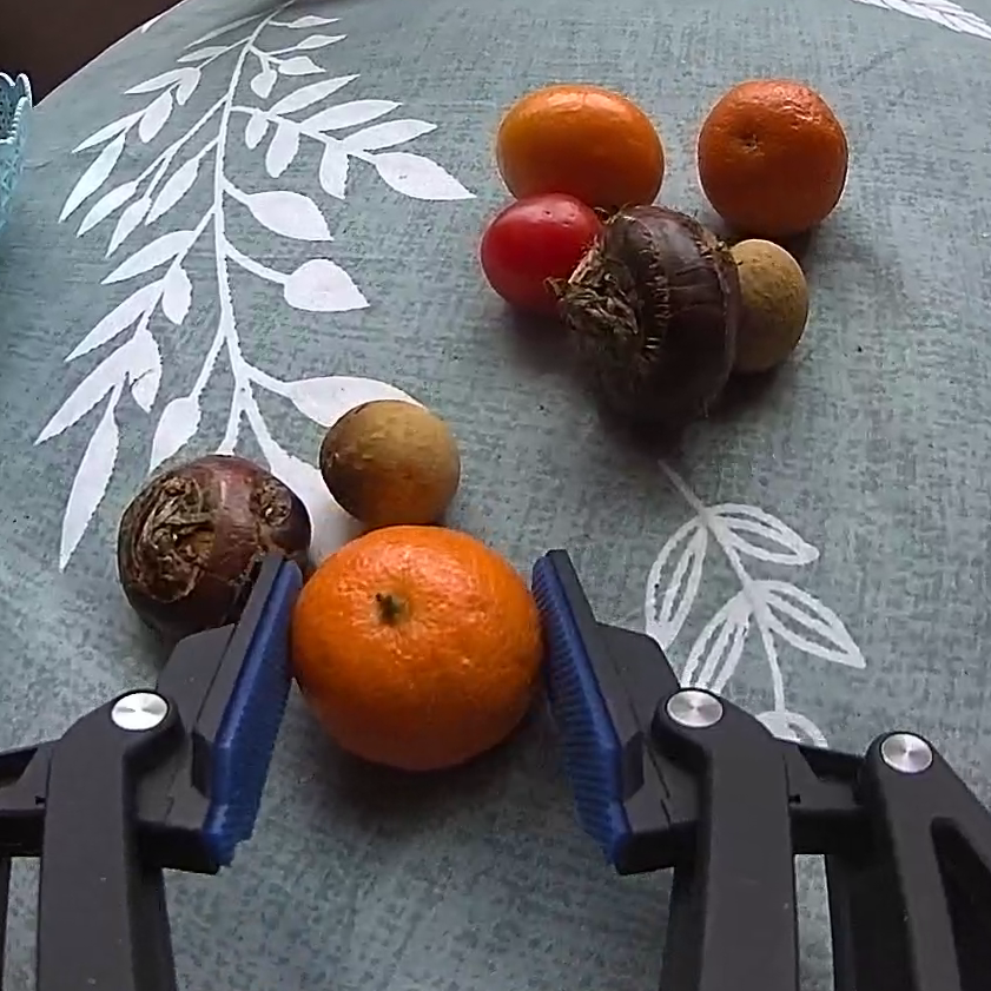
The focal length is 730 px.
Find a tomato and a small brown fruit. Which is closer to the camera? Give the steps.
Tomato: pixel (537, 239), depth ≈ 15.3 cm
Small brown fruit: pixel (387, 457), depth ≈ 12.9 cm
Compare the depths: 12.9 < 15.3
Closer: small brown fruit
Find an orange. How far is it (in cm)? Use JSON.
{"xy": [413, 628], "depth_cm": 9.8}
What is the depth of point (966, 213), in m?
0.149
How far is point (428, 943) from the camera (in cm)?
9.0
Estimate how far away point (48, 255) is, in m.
0.257
